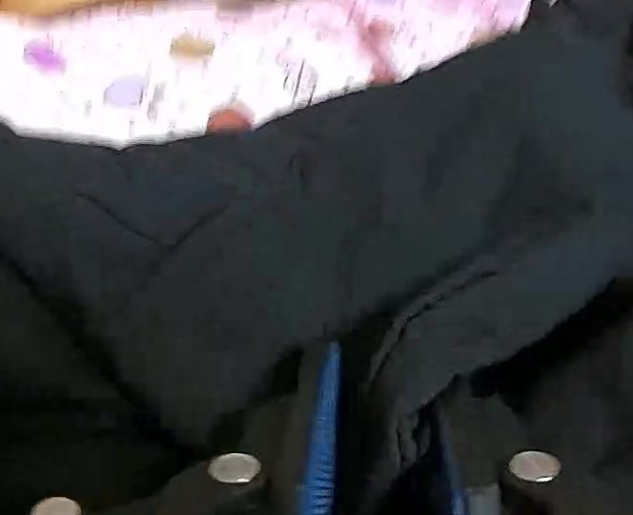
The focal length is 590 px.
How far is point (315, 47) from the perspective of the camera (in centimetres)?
25.5

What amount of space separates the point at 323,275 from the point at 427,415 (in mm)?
40

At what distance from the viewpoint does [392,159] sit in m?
0.147

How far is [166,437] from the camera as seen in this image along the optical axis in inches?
4.39

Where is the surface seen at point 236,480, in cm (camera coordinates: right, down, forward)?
(-1.1, 3.0, 7.6)

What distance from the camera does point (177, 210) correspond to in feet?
0.436

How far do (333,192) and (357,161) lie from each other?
1.3cm

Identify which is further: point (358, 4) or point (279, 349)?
point (358, 4)

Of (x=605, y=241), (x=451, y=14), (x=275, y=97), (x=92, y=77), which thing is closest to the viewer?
(x=605, y=241)

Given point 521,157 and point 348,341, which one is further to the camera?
point 521,157

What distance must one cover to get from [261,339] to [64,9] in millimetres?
358

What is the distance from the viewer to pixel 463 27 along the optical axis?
0.288 meters

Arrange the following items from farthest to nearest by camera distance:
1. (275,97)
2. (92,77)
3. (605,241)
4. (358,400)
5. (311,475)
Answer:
(275,97)
(92,77)
(605,241)
(358,400)
(311,475)

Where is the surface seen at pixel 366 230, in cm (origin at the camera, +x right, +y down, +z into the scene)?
(1.1, -0.6, 13.3)

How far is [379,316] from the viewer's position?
0.393 ft

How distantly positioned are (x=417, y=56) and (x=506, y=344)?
0.187 metres

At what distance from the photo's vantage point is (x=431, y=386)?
3.92 inches

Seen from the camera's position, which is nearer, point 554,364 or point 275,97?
point 554,364

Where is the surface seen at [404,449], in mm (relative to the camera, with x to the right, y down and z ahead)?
(14, 33, 97)

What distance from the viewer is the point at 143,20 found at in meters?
0.236

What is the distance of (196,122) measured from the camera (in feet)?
0.674

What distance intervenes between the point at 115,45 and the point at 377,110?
123 millimetres
